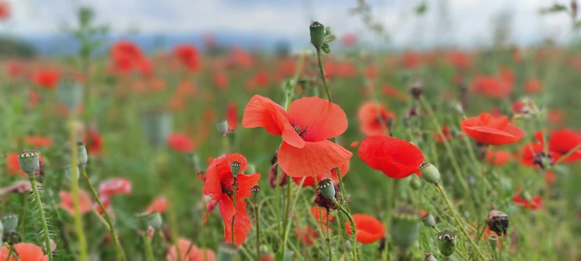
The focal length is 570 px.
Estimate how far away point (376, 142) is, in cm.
36.5
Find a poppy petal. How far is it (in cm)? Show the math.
Pixel: (311, 158)
Endpoints: (278, 162), (352, 154)
Span in the image = √((352 - 278)² + (162 - 154)²) = 74 px
Physical span ≈ 4.2 cm
Distance = focal length × physical span / span in the image = 570 × 4.2 / 74 = 32.4 cm
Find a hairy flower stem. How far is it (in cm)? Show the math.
Pixel: (107, 219)
Endpoints: (83, 168), (124, 259)
Span in the image = √((124 - 83)² + (259 - 168)²) = 100 px
Physical span ≈ 6.7 cm
Distance = focal length × physical span / span in the image = 570 × 6.7 / 100 = 38.2 cm
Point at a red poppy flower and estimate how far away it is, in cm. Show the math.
Pixel: (302, 132)
Endpoints: (248, 103), (349, 158)
Span in the image = √((349 - 248)² + (158 - 103)²) = 115 px
Physical span ≈ 6.9 cm
Distance = focal length × physical span / span in the image = 570 × 6.9 / 115 = 34.2 cm
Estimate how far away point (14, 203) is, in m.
0.462
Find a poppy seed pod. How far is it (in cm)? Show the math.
Pixel: (404, 227)
Endpoints: (403, 249), (406, 206)
Span in the image = √((406 - 403)² + (249 - 206)²) = 43 px
Physical span ≈ 1.9 cm
Distance = focal length × physical span / span in the image = 570 × 1.9 / 43 = 25.2 cm
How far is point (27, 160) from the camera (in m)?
0.309
